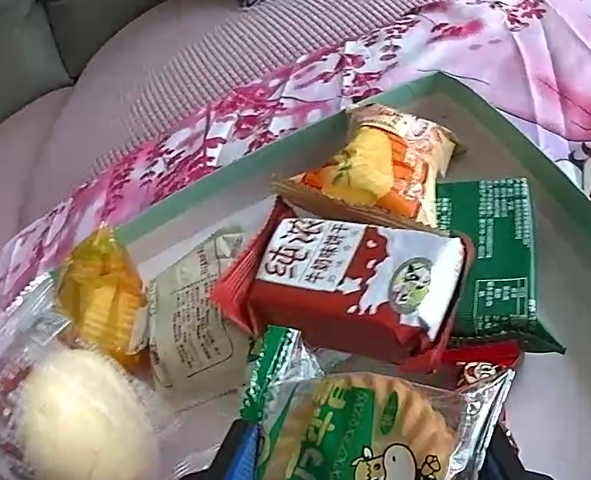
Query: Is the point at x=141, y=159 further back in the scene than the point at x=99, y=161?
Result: Nope
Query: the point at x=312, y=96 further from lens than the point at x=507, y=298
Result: Yep
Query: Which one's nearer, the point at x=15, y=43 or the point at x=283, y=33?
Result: The point at x=283, y=33
